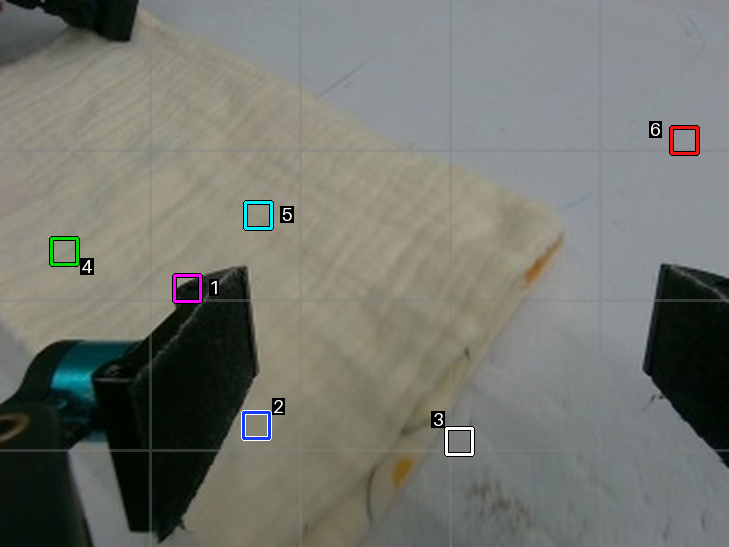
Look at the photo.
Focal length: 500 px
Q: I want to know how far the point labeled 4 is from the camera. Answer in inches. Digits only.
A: 7.9
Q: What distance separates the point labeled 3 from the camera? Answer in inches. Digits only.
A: 5.4
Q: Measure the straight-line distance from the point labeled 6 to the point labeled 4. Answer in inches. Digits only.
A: 10.0
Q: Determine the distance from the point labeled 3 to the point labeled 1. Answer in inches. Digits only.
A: 3.4
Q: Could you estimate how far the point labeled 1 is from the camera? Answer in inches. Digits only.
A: 3.6
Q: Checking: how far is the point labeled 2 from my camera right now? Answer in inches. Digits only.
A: 5.8
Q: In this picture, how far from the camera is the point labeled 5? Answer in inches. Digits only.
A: 7.9
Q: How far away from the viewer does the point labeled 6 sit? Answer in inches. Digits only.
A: 7.7
